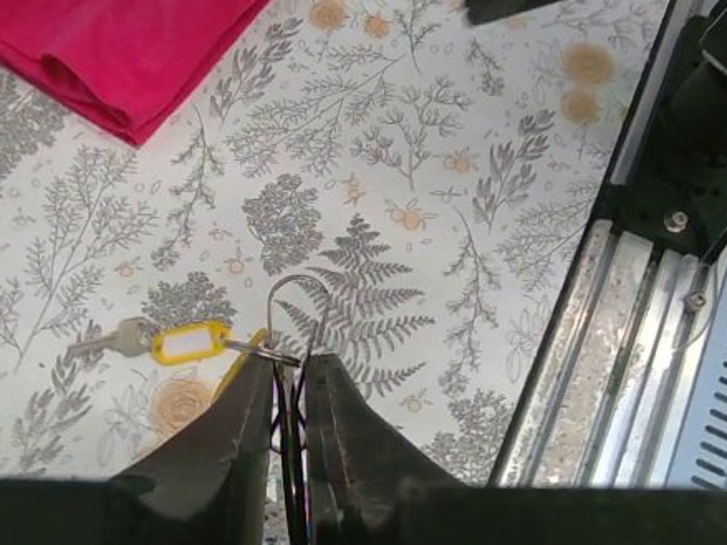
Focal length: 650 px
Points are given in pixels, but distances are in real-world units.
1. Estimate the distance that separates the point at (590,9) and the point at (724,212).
19.3 cm
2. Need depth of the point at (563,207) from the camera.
45.7 cm
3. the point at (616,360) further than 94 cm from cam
No
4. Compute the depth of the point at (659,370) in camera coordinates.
42.0 cm
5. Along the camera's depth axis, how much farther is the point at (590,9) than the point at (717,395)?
10.9 cm
